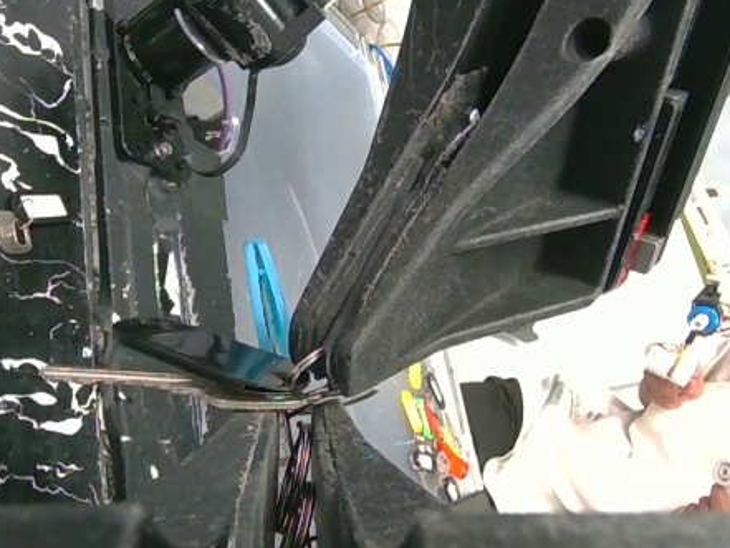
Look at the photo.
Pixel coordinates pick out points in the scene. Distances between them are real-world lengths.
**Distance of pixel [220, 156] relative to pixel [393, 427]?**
Approximately 32.8cm.

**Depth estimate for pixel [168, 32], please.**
It's about 46.4cm away.

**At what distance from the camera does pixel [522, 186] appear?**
Looks like 14.6cm.

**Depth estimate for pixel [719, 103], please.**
Pixel [719, 103] sits about 15.8cm away.

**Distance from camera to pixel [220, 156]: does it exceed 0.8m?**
no

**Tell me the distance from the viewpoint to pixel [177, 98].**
Depth: 51.9cm.

